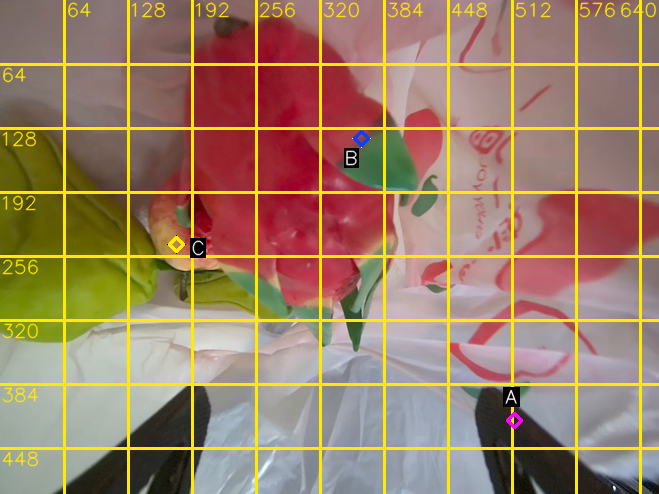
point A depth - 7.4 cm.
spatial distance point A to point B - 9.0 cm.
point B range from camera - 9.0 cm.
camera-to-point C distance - 15.0 cm.
